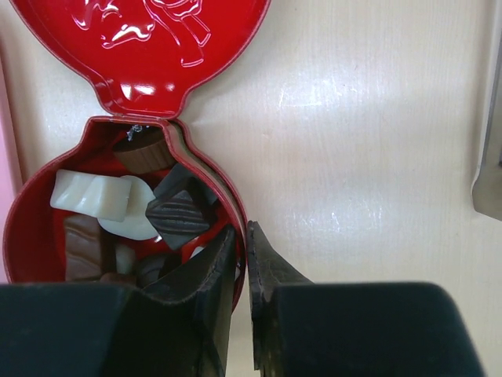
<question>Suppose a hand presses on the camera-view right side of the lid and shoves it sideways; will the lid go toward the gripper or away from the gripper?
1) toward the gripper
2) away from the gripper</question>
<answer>2</answer>
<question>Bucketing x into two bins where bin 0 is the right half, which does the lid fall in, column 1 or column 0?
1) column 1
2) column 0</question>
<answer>1</answer>
